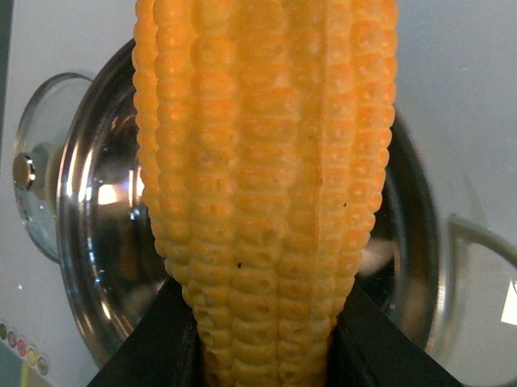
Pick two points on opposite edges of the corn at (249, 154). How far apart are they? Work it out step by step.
Actual size: about 4.4 cm
Edge pixels: (140, 154), (387, 154)
Size in the image = 387 - 140 = 247 px
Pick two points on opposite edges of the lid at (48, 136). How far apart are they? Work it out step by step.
Actual size: about 22.2 cm
Edge pixels: (30, 236), (60, 74)
Size in the image = sqrt((60 - 30)^2 + (236 - 74)^2) = 165 px
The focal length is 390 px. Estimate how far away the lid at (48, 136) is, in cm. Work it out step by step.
Distance from the camera = focal length * actual size / size in the image = 390 * 22.2 / 165 = 52.5 cm
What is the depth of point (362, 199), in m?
0.07
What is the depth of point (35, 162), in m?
0.44
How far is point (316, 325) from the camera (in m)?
0.07
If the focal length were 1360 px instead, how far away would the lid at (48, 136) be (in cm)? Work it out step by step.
Distance from the camera = focal length * actual size / size in the image = 1360 * 22.2 / 165 = 183.0 cm
